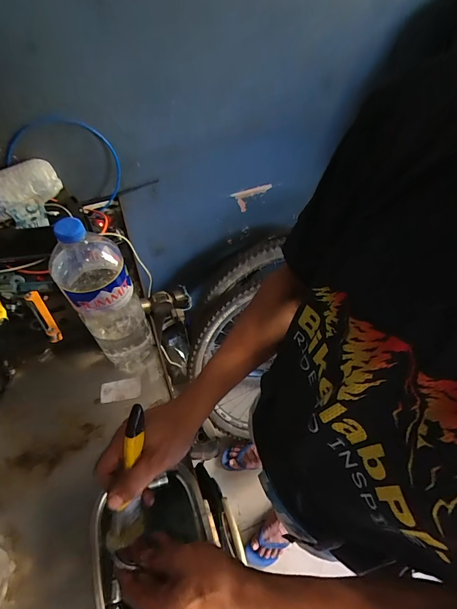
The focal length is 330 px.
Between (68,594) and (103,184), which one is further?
(103,184)

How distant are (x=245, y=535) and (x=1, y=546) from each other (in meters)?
0.922

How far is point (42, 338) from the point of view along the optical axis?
61.5 centimetres

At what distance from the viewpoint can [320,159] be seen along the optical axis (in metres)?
1.009

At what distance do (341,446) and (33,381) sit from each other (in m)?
0.542

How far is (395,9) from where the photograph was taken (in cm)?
77.1

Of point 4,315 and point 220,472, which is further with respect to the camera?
point 220,472

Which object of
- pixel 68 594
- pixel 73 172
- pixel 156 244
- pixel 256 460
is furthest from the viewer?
pixel 256 460

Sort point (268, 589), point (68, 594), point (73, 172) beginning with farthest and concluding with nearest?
1. point (73, 172)
2. point (68, 594)
3. point (268, 589)

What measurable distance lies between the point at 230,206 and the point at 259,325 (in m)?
0.666

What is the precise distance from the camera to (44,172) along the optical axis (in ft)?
2.187

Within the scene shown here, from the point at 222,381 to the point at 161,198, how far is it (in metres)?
0.666

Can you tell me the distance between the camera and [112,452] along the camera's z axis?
1.198 ft

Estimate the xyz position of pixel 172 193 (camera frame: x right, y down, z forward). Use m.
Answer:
(-0.155, -0.308, 0.915)

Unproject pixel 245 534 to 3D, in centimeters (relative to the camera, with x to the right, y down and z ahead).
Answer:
(5.9, 80.7, 115.1)

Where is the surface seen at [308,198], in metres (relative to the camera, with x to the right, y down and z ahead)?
(0.273, -0.362, 1.121)

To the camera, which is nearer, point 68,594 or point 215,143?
point 68,594

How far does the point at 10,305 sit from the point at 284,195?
2.702 ft

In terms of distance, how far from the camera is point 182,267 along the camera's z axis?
1.149 meters

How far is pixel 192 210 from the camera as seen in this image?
100.5cm

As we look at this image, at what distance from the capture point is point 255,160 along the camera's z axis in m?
0.944

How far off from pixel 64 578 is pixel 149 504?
199mm

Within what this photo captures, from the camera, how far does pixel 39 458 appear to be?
1.712ft
